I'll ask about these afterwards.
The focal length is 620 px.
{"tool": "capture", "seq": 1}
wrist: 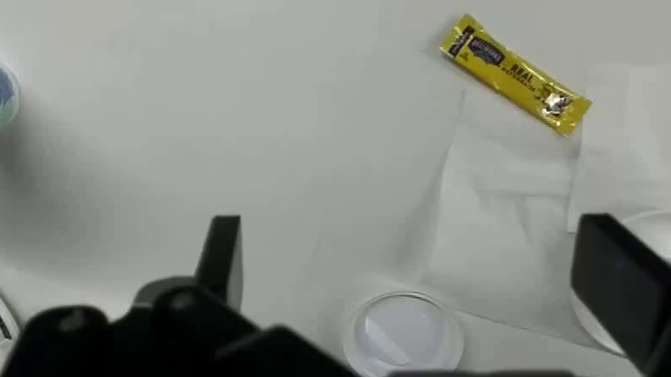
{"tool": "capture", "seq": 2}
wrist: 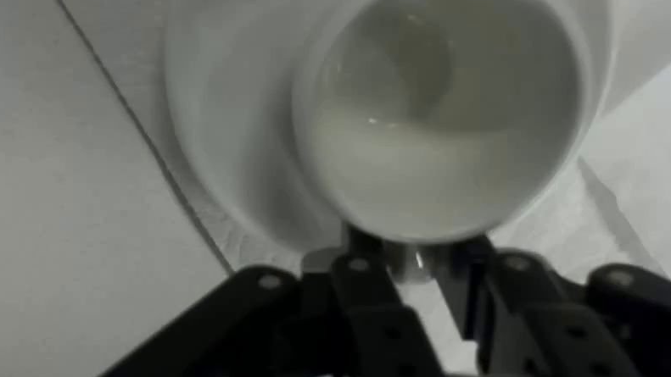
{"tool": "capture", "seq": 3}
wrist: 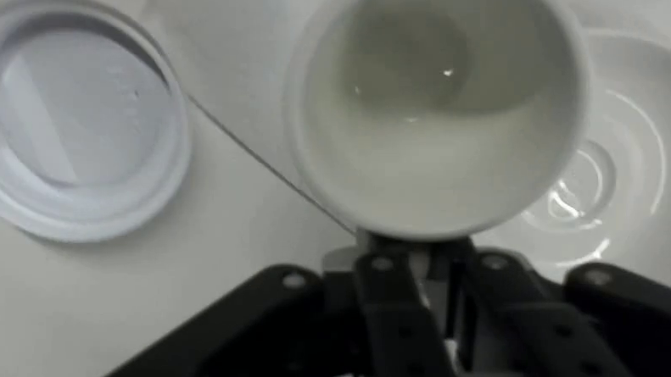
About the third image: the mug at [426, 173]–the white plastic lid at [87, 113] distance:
141 mm
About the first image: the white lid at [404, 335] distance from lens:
509 mm
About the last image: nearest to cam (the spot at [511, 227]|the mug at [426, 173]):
The mug at [426, 173]
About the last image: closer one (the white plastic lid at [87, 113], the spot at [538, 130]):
The spot at [538, 130]
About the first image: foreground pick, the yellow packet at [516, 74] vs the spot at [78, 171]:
The yellow packet at [516, 74]
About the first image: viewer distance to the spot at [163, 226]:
495 mm
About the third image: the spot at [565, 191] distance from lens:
240 mm
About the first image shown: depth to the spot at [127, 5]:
431 mm
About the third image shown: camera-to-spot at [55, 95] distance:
231 mm
